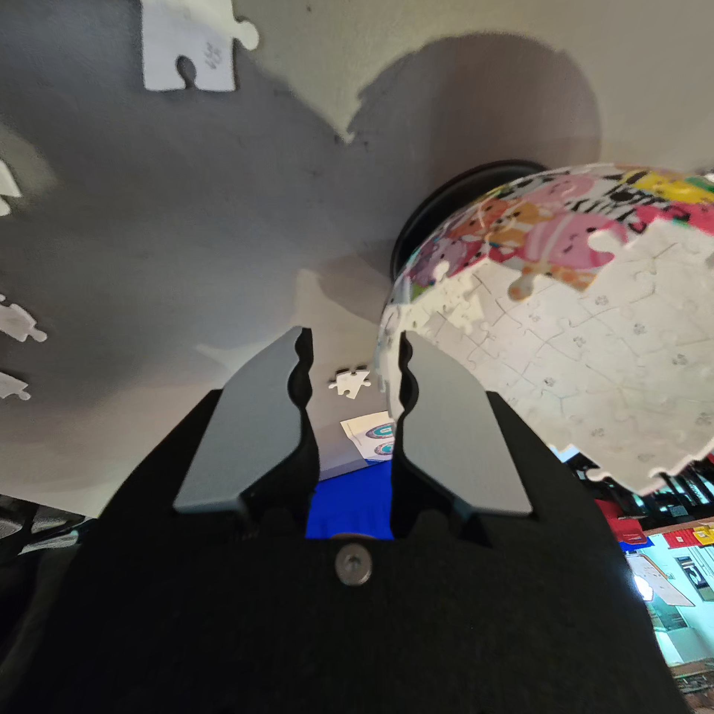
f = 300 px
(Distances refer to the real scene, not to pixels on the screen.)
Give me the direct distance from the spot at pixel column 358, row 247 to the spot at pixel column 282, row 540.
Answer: 13.0 cm
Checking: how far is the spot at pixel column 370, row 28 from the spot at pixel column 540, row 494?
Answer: 13.7 cm
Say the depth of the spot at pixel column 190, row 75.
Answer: 9.3 cm
